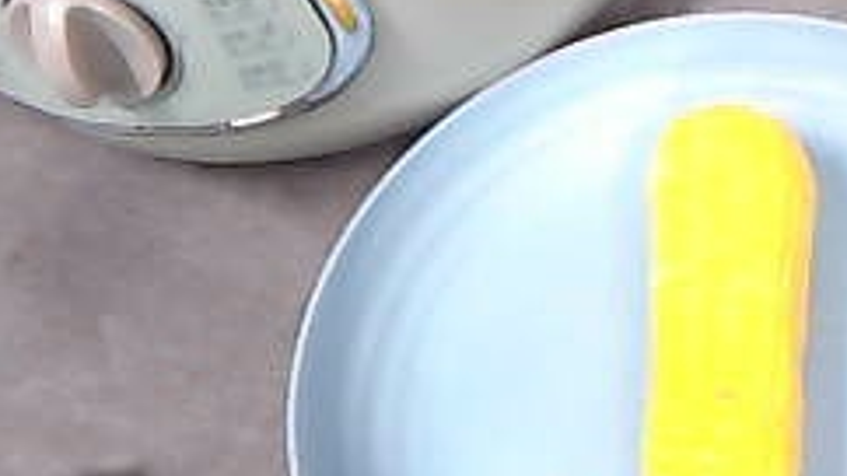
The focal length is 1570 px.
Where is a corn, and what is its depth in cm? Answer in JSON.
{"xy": [729, 176], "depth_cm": 37.5}
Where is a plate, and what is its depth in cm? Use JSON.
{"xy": [474, 341], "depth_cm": 40.4}
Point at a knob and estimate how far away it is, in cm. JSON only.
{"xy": [85, 36], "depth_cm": 37.1}
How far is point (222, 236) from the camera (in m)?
0.45
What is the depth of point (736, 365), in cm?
35.3
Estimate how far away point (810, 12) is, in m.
0.45
